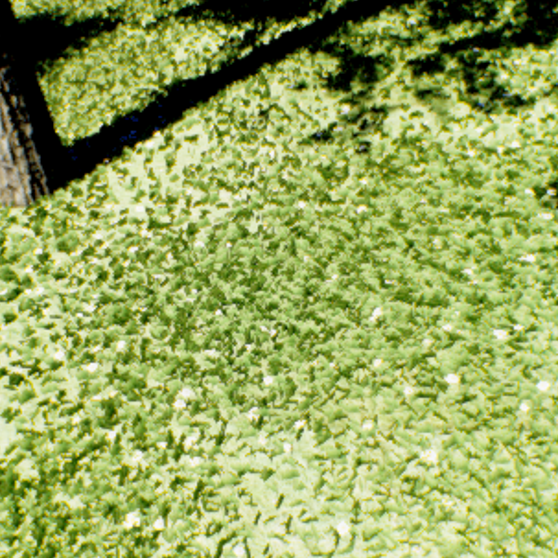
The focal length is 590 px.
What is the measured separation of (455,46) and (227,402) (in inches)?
219

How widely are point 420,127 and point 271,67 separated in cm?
241

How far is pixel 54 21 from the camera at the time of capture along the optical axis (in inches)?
401

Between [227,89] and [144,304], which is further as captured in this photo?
[227,89]

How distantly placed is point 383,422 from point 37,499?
7.13ft

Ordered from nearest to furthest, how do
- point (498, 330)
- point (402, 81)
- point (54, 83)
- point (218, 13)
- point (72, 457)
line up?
point (72, 457) → point (498, 330) → point (402, 81) → point (54, 83) → point (218, 13)

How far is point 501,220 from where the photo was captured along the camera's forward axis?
489 cm

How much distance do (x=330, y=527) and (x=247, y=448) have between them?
28.3 inches

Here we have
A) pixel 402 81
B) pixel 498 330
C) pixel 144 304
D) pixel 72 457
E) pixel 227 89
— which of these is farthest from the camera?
pixel 227 89

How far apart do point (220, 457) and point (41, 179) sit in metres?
3.75

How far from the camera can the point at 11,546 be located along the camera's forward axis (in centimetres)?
330

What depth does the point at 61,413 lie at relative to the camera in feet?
13.0

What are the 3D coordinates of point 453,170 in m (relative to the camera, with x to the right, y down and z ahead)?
(1.52, -0.94, 5.33)

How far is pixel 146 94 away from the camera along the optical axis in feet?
25.1

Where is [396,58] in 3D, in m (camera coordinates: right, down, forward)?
(1.40, -2.65, 7.33)

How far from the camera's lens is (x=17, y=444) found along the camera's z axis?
3739 mm

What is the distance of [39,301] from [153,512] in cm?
233

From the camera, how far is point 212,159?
614 centimetres

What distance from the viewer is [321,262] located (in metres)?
4.76

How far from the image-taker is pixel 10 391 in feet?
13.7

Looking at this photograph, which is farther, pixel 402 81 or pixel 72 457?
pixel 402 81

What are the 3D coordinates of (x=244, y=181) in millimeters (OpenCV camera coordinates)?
(-360, -942, 5806)
